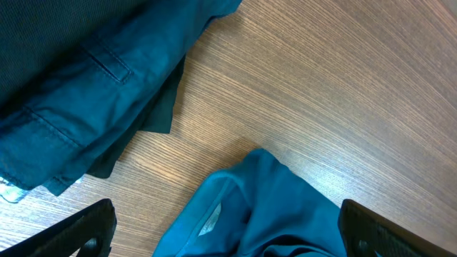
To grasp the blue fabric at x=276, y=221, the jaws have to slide right.
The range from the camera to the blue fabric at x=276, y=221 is 245 mm.
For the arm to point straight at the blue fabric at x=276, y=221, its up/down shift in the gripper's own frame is 124 mm down.
